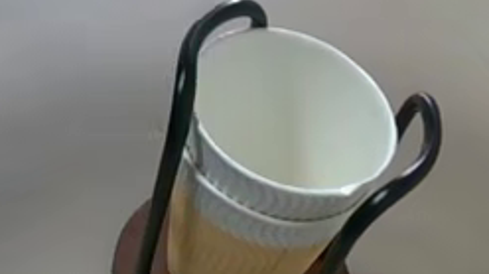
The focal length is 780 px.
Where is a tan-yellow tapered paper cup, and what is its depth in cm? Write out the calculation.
Position in the image: (237, 259)
Opposite edges: (170, 228), (303, 272)
Apparent size = √((303 - 170)² + (272 - 228)²) = 140 px
True size ≈ 5.3 cm
Depth = focal length × true size / apparent size = 780 × 5.3 / 140 = 29.5 cm
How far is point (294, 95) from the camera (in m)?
0.279
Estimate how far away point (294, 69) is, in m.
0.275
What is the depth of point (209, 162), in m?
0.249
